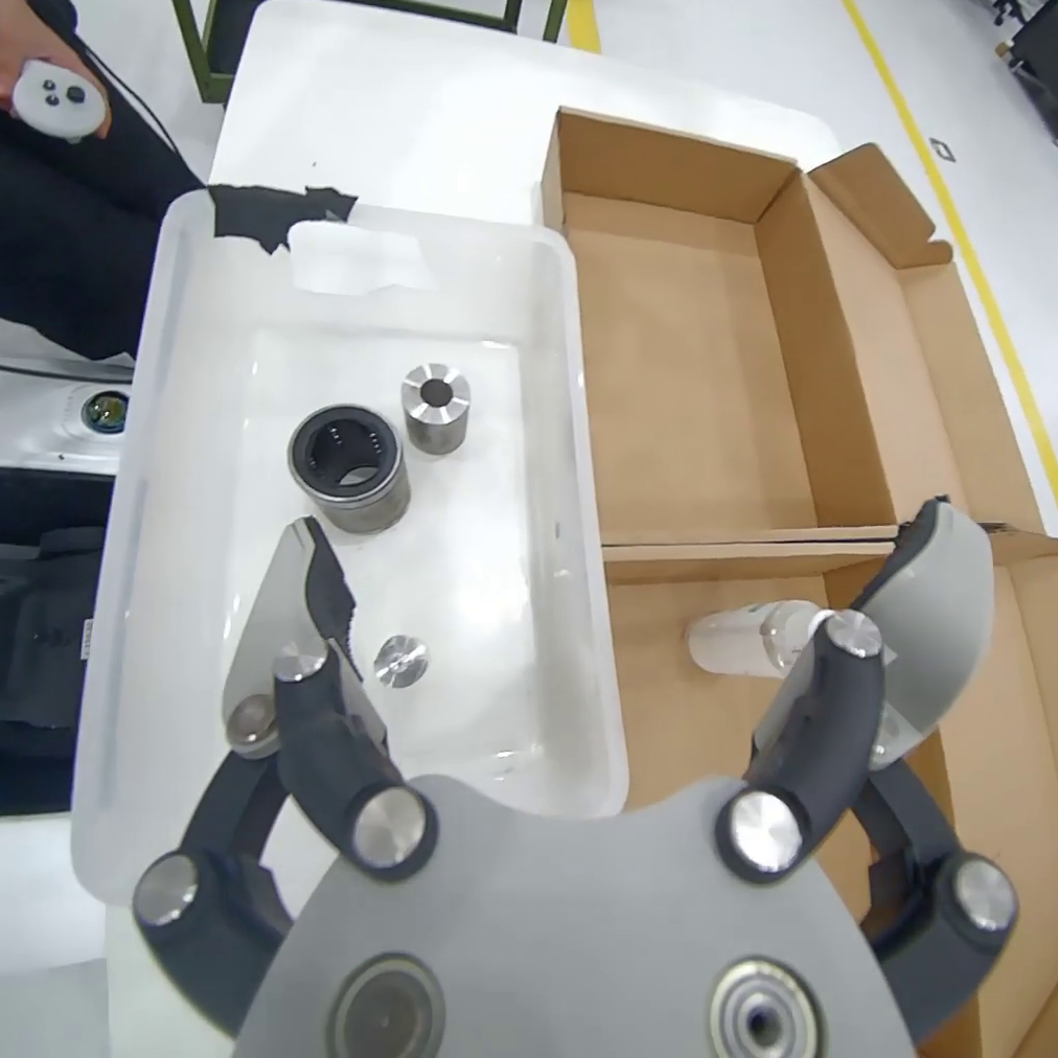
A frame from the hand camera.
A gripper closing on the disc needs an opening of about 2.5 cm.
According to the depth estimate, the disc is 23.7 cm from the camera.
